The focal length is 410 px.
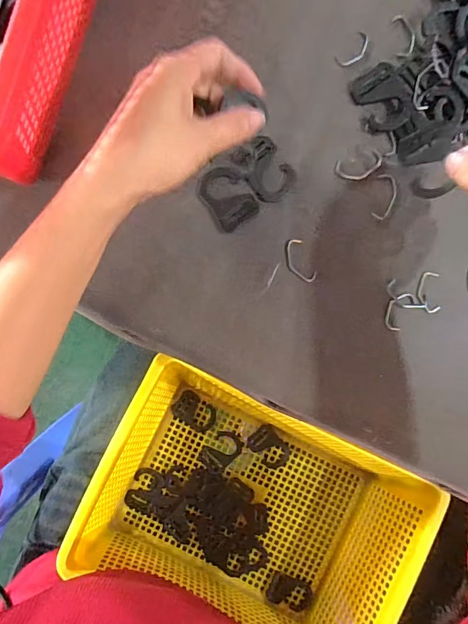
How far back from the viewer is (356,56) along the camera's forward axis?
0.37 m

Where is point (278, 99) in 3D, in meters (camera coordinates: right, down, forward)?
(0.033, -0.167, 0.362)

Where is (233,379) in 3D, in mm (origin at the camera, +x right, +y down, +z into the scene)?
(-1, 61, 346)

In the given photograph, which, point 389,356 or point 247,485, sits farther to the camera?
point 247,485

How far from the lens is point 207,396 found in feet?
1.53

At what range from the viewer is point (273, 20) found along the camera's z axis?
37.6cm

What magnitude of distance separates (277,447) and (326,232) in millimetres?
250

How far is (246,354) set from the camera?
0.35 m

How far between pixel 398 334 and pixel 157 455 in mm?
286

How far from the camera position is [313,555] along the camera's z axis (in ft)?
1.47

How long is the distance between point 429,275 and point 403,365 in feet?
0.26

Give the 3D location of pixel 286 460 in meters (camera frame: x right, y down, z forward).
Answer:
(0.061, 0.176, 0.466)

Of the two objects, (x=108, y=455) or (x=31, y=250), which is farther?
(x=108, y=455)

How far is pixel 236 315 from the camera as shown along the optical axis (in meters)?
0.35

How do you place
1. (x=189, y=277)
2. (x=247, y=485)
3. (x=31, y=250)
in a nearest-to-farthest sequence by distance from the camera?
1. (x=31, y=250)
2. (x=189, y=277)
3. (x=247, y=485)

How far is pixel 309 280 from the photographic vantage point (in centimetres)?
35.3

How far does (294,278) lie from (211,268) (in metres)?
0.07

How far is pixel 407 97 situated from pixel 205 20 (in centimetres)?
17.5

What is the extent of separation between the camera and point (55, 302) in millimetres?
253

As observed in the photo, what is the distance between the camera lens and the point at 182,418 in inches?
18.20

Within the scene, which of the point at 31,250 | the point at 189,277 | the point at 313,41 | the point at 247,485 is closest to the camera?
the point at 31,250

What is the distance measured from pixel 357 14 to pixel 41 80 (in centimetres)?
26.3

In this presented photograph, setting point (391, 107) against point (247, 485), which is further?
point (247, 485)
